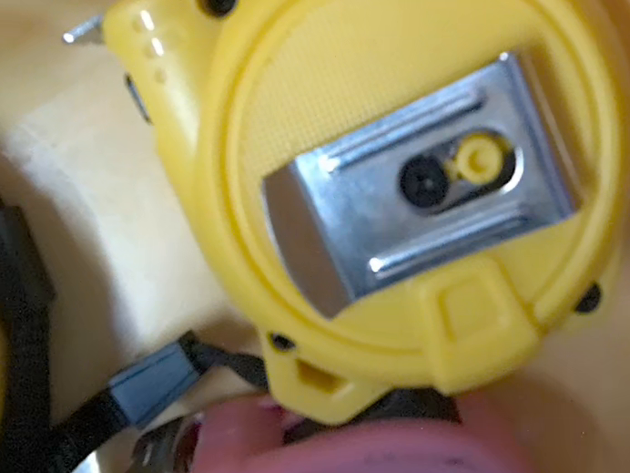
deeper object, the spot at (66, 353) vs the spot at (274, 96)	the spot at (66, 353)
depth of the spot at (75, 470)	4.5 inches
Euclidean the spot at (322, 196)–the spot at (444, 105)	0.7 inches
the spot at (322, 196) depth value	3.1 inches
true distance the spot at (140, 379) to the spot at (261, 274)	1.6 inches
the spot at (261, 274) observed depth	3.2 inches
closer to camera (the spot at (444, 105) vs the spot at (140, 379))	the spot at (444, 105)
